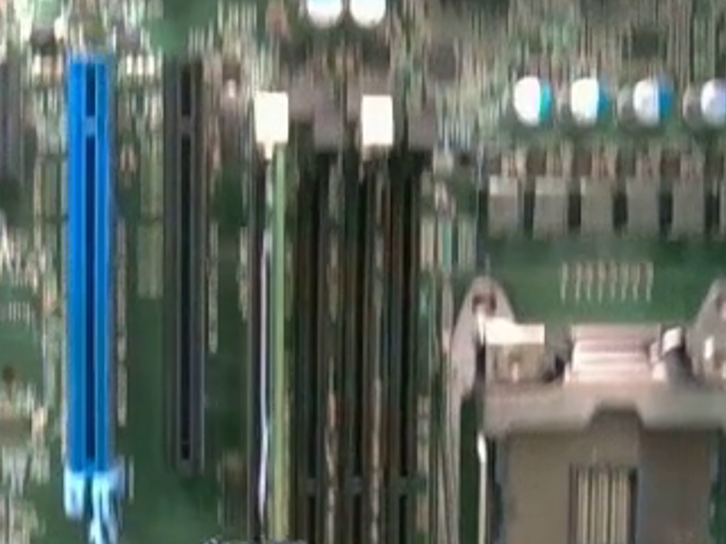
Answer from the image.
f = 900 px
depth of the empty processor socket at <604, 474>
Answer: Looks like 216 mm.
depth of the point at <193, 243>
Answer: Looks like 194 mm.
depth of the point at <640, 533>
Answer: Looks like 218 mm.
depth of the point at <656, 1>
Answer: Looks like 212 mm.
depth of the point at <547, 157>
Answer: Looks like 210 mm.
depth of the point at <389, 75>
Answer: Looks like 203 mm.
